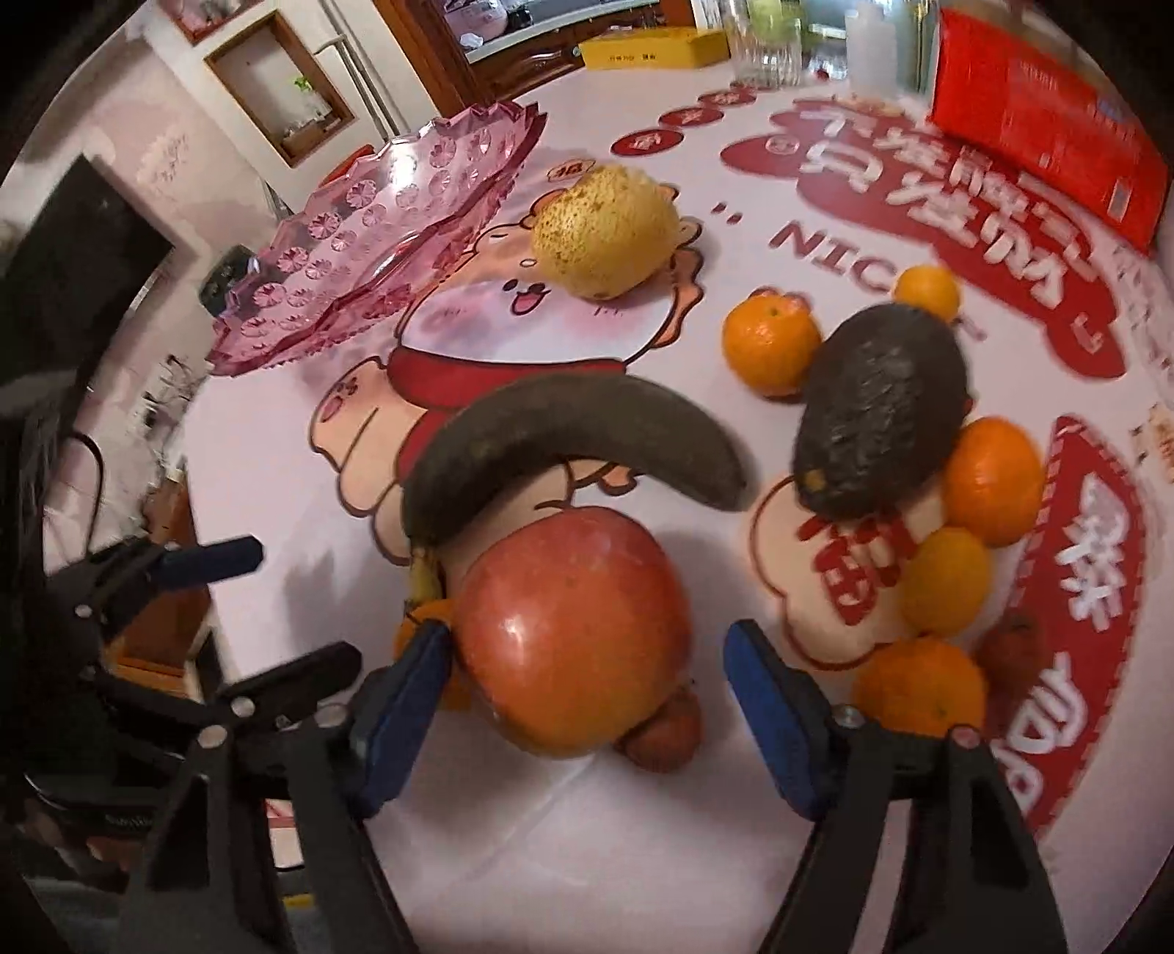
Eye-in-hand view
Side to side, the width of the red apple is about 5 cm.
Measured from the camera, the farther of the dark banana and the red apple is the dark banana.
